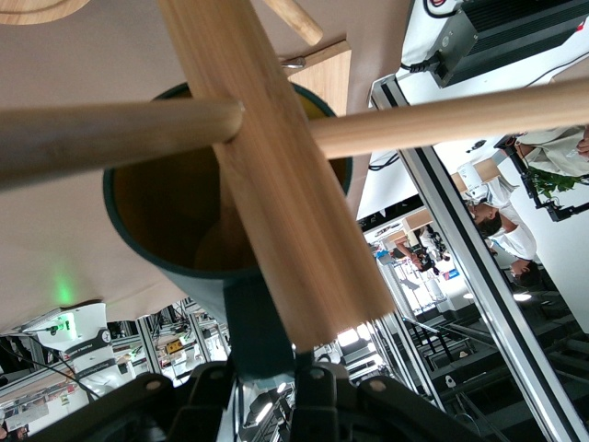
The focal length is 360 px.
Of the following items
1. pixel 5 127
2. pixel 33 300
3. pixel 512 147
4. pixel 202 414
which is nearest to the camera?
pixel 5 127

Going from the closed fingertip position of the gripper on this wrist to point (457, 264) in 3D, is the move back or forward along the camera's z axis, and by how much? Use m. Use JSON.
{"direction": "forward", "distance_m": 0.364}

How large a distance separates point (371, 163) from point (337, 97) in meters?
0.464

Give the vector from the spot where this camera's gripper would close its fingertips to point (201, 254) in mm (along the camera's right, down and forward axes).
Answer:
(-38, -47, 16)

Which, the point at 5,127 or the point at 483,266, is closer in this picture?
the point at 5,127

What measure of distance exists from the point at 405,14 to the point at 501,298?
15.94 inches

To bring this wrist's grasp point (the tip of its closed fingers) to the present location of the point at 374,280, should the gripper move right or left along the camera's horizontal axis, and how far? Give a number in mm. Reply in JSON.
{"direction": "right", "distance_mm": 26}

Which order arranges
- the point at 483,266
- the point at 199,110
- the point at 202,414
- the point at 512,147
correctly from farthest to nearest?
the point at 512,147 → the point at 483,266 → the point at 202,414 → the point at 199,110

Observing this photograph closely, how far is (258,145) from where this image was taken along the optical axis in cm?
7.8

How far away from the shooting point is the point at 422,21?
0.500 meters

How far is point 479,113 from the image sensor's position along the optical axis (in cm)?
7.6

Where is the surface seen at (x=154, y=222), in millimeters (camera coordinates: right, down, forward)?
(-56, -1, 139)

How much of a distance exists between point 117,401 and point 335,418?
2.46 inches

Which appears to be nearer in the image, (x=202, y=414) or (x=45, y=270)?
(x=202, y=414)

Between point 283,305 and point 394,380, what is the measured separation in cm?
6.0

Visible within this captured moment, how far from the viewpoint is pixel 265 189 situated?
0.250 feet

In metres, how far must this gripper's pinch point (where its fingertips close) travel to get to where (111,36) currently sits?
0.313

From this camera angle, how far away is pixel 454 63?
0.539 metres

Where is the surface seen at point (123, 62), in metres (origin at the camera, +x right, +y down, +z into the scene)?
(-0.168, -0.158, 0.343)

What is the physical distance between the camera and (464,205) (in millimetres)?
529

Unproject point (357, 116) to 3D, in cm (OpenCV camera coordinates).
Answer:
(1.4, -2.5, 8.2)

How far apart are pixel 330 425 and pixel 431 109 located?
0.078 m

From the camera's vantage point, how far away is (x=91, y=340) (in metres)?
1.074

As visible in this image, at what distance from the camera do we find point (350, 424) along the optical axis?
10.8cm

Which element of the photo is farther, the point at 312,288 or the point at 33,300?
the point at 33,300

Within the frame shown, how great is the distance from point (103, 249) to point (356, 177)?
680 mm

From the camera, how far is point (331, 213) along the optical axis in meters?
0.075
